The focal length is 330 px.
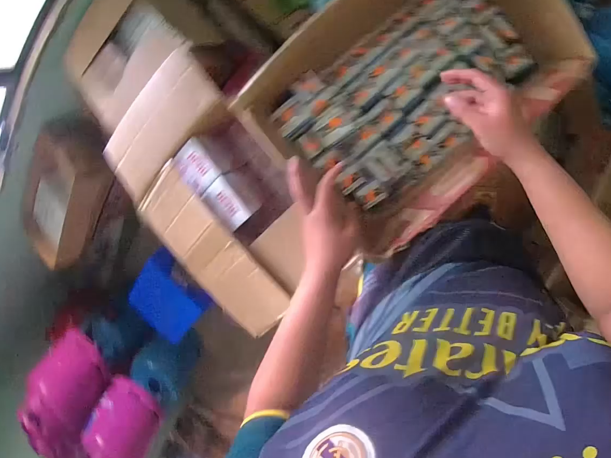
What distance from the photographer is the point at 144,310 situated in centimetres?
140.3

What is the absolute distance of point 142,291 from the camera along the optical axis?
1363 millimetres

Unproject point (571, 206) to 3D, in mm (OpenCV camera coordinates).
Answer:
(305, -27, 294)

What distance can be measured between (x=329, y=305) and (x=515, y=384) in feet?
1.062

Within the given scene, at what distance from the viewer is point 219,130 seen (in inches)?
26.24

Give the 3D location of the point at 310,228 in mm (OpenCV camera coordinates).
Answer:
(7, -1, 502)

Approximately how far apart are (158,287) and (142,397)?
64.9cm

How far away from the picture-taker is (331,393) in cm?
23.7

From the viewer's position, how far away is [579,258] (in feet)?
0.955

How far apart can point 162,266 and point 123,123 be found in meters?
0.683

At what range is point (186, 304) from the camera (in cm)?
122.0

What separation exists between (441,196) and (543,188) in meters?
0.187

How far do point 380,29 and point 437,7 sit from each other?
5.48 inches

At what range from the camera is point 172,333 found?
1308 mm

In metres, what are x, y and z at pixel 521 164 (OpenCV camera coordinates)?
(0.254, -0.079, 0.330)

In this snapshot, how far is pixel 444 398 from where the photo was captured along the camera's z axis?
199 millimetres

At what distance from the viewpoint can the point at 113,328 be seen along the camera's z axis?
1.565 m
